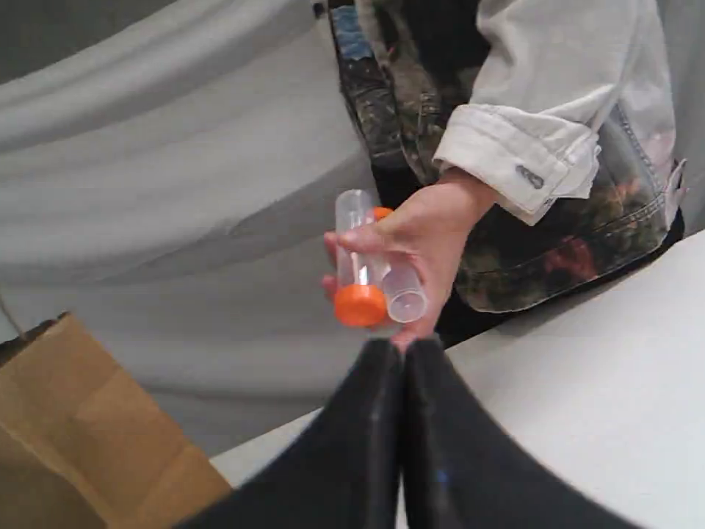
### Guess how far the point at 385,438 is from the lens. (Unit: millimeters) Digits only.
86

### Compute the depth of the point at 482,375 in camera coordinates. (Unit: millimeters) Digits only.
621

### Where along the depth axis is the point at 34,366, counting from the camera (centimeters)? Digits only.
44.1

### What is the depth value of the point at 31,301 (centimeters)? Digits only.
100.6

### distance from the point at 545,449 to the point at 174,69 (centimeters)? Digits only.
61.6

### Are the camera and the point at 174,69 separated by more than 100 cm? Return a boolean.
false

